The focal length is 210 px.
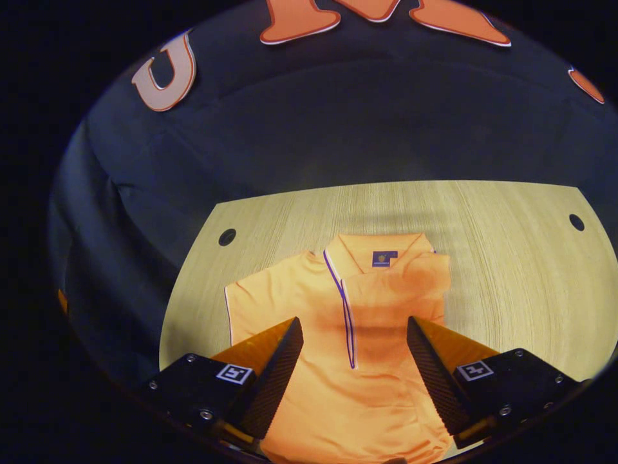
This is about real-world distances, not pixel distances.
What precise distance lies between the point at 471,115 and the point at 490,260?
0.876ft

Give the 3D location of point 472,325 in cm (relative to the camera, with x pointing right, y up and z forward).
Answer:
(20.6, -14.2, 17.9)

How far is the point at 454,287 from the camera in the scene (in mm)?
226

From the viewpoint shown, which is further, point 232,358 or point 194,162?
point 194,162

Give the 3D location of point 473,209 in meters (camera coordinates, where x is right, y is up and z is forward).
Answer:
(0.302, 0.051, 0.293)

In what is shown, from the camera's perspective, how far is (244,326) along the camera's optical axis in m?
0.299

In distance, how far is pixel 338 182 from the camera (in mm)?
438

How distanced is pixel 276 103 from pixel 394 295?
0.382m

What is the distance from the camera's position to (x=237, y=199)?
0.576 meters

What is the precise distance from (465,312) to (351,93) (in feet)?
1.278

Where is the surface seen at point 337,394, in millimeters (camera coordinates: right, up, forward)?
(22, -239, 188)

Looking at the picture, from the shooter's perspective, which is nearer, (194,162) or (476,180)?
(476,180)

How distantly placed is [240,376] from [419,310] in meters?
0.243

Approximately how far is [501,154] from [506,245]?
19.7cm

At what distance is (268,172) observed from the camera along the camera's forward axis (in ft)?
1.466

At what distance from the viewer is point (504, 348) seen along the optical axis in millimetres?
132

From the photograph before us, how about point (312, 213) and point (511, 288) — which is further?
point (312, 213)

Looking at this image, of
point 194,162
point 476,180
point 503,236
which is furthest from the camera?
point 194,162

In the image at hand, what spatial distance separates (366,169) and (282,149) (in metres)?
0.172

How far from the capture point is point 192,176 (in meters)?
0.507

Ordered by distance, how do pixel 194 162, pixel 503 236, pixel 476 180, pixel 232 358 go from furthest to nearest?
pixel 194 162
pixel 476 180
pixel 503 236
pixel 232 358

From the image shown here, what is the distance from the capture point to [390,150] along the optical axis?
322 mm

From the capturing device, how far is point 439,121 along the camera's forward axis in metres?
0.231
